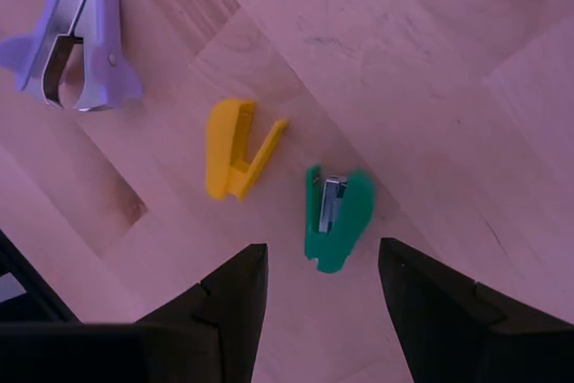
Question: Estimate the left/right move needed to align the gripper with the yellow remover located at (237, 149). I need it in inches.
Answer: Left by 1.2 inches

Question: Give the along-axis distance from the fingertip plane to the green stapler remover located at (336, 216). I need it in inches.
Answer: About 0.8 inches

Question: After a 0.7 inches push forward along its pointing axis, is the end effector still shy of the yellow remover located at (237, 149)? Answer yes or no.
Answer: Yes

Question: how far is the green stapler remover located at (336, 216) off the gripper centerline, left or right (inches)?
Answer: Right by 0.3 inches

